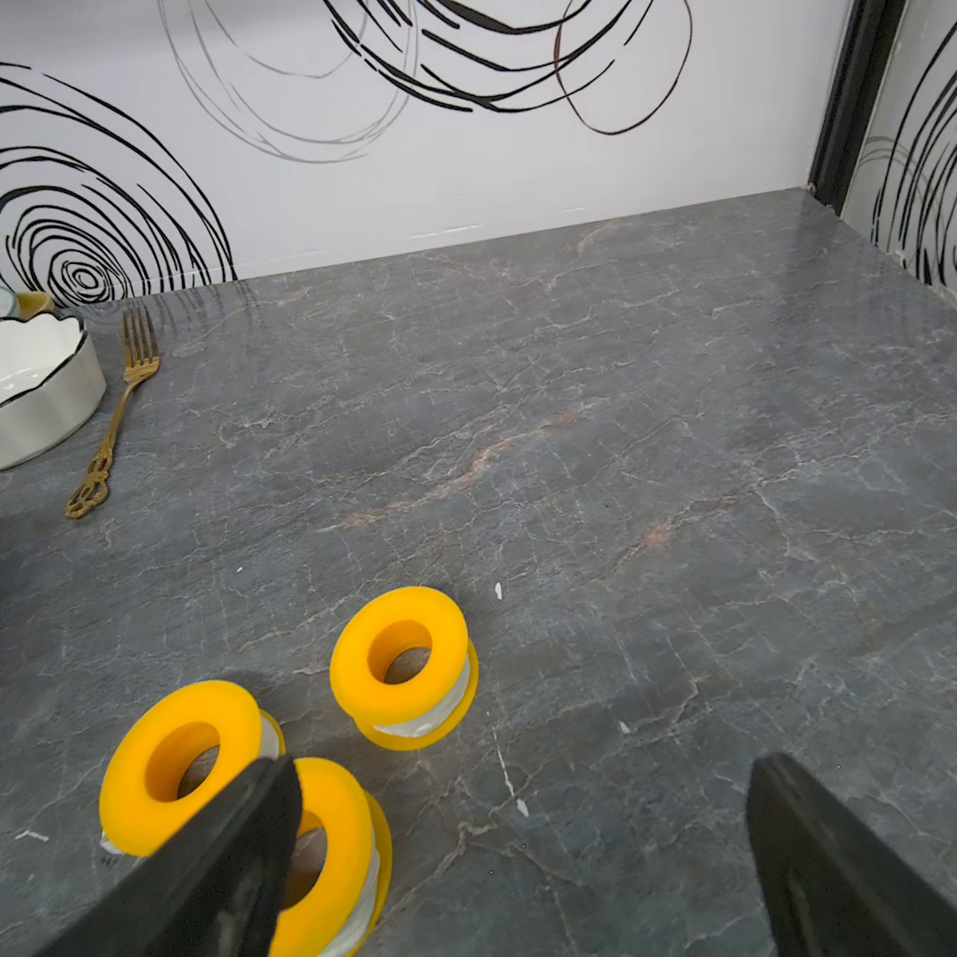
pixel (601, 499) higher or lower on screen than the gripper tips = higher
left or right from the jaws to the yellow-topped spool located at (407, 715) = left
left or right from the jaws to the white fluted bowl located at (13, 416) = left
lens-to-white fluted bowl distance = 34.8 cm
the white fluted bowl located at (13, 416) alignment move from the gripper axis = 33.3 cm left, 3.5 cm down
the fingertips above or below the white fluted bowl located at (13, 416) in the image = below
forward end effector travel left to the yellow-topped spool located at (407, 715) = 8.0 cm
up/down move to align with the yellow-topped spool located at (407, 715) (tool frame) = 7.8 cm down
